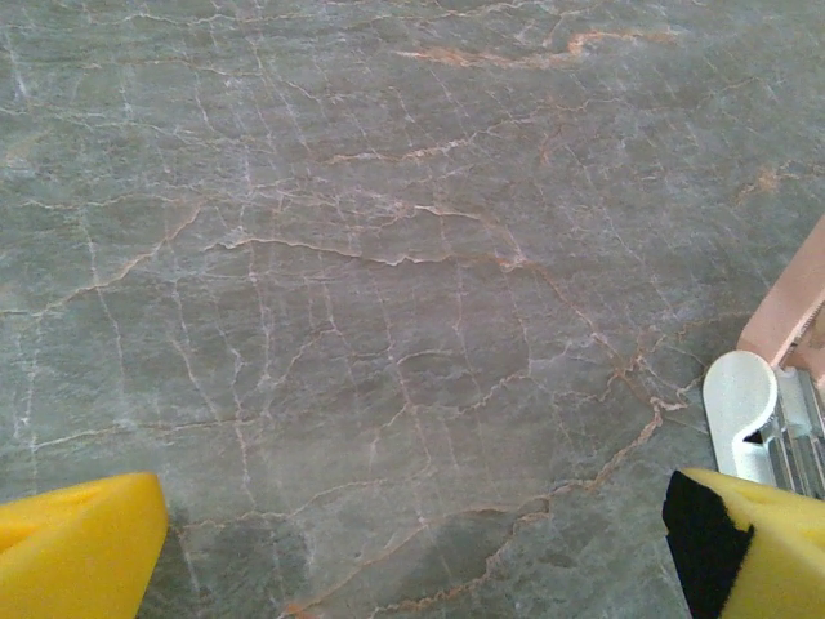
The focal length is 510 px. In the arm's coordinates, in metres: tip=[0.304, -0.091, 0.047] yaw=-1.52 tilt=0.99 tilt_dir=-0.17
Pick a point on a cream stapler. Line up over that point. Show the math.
Cream stapler: at (761, 390)
Going straight down, the gripper lands at: (366, 520)
Error right in the image ≈ 0.115 m
Error up in the image ≈ 0.037 m
Image right, in the arm's axes = (cos(yaw), sin(yaw)) = (cos(-1.52), sin(-1.52)) = (0.051, -0.999)
Image up, in the arm's axes = (-sin(yaw), cos(yaw)) = (0.999, 0.051)
Move = error right × image right + error up × image up = 0.115 × (0.051, -0.999) + 0.037 × (0.999, 0.051) = (0.043, -0.113) m
Target = tip + move = (0.304, -0.091) + (0.043, -0.113) = (0.347, -0.204) m
Distance to move = √(0.043² + (-0.113)²) = 0.121 m
Lined up before moving (within 0.02 m)? 0.121 ≥ 0.02, so no
